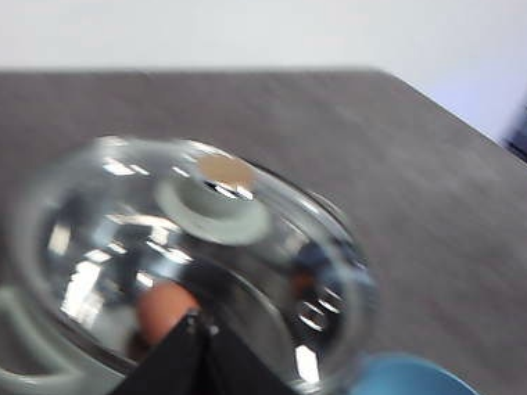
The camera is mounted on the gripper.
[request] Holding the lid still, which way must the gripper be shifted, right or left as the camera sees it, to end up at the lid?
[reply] left
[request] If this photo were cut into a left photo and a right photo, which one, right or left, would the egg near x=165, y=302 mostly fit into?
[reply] left
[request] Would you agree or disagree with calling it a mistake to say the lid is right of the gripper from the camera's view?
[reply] agree
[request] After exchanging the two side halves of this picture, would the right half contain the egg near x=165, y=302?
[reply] yes
